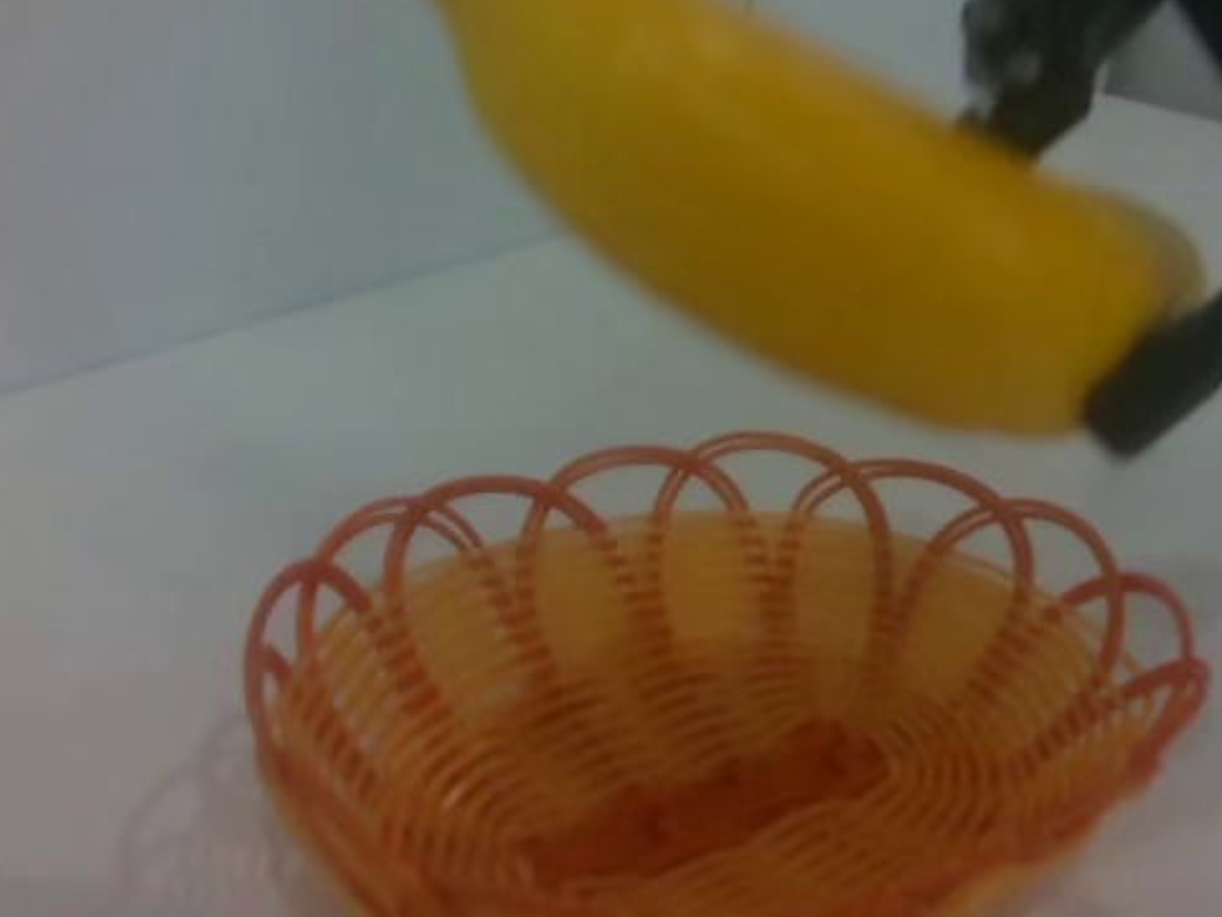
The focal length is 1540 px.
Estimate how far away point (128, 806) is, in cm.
28.9
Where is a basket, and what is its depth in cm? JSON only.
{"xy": [725, 702], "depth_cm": 31.2}
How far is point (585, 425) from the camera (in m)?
0.449
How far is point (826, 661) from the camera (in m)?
0.324
